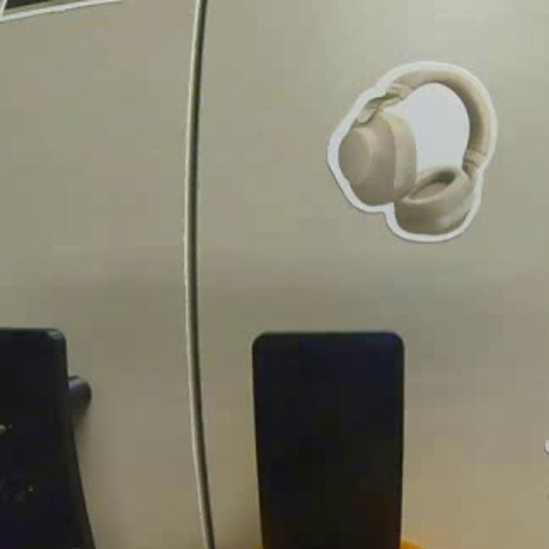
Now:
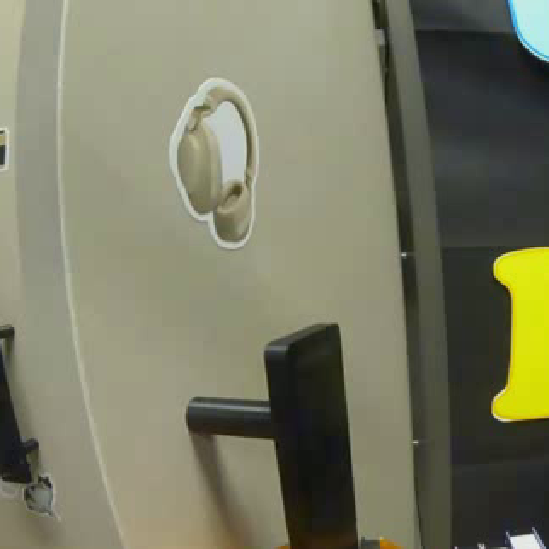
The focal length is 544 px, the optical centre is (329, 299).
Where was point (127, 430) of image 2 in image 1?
moved
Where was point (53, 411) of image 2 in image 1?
moved
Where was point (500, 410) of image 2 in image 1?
out of view
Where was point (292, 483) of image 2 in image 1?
on the gripper
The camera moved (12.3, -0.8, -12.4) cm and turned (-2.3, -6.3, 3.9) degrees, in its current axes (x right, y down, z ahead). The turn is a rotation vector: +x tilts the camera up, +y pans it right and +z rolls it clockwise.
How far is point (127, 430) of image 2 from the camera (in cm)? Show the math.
In image 1: it moved, so can't triangulate
Depth ~ 10.9 cm
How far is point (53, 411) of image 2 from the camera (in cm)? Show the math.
In image 1: it moved, so can't triangulate
Depth ~ 10.1 cm
